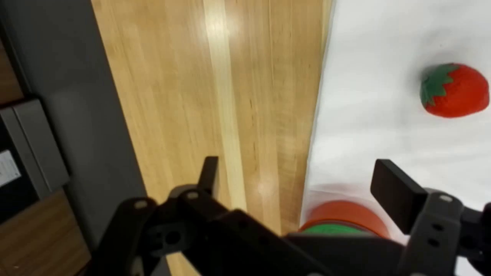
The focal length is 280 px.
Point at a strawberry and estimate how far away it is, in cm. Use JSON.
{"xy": [457, 92], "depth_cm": 22.6}
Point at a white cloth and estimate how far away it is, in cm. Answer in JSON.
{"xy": [376, 126], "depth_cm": 29.8}
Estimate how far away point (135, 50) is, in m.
0.39
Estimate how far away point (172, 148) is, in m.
0.44
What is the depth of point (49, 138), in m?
2.24
